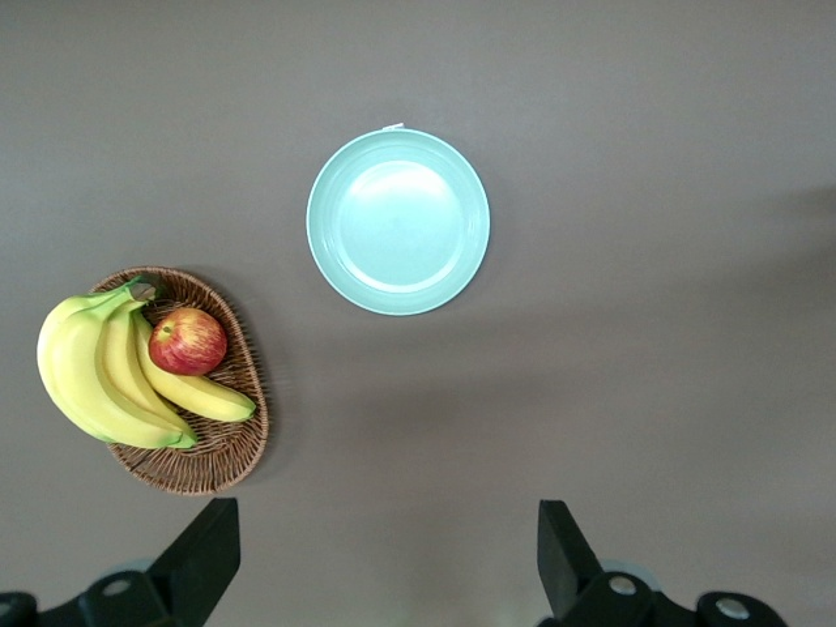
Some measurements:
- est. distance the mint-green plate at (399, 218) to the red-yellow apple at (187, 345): 10 in.
